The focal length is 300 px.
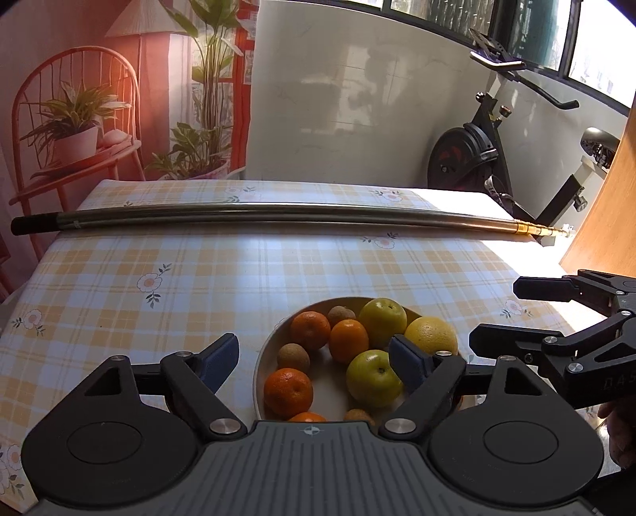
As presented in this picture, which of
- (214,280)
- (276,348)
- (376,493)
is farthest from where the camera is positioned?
(214,280)

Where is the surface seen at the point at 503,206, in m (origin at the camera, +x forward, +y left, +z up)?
(0.805, -0.617, 0.198)

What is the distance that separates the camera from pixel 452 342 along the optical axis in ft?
0.773

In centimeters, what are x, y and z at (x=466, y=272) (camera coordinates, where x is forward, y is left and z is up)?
(40.3, -23.0, -0.6)

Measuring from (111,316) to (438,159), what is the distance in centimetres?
155.7

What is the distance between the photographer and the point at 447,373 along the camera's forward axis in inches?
3.30

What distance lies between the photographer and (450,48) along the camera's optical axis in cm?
111.9

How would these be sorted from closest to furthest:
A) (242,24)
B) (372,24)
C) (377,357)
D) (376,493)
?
1. (376,493)
2. (377,357)
3. (242,24)
4. (372,24)

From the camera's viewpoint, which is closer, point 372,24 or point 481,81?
point 372,24

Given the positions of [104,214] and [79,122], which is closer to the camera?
[104,214]

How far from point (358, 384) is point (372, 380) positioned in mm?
11

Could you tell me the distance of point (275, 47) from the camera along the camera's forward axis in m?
1.065

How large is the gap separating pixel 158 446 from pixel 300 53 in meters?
1.476

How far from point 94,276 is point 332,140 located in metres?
1.381

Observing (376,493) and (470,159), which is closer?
(376,493)

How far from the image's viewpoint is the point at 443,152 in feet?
4.392

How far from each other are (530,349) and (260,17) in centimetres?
146.4

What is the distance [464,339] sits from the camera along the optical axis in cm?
30.8

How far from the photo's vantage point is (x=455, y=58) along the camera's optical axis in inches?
45.61

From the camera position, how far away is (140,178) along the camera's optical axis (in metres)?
0.844

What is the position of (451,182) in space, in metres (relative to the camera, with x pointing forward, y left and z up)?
(1.273, -0.666, 0.412)

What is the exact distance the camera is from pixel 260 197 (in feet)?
1.588

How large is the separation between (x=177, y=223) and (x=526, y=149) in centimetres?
149.9
